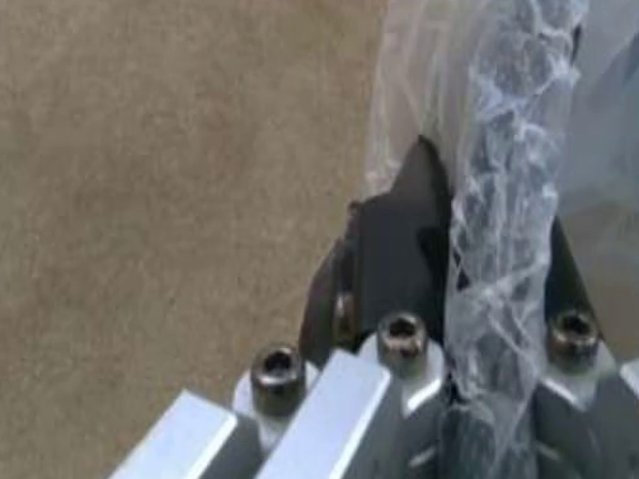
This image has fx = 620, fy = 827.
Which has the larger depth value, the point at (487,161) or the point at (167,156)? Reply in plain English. Probably the point at (167,156).
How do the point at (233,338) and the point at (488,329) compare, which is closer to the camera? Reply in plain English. The point at (488,329) is closest.
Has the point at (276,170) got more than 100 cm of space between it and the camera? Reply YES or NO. NO.
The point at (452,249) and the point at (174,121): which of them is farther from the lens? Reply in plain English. The point at (174,121) sits farther back.
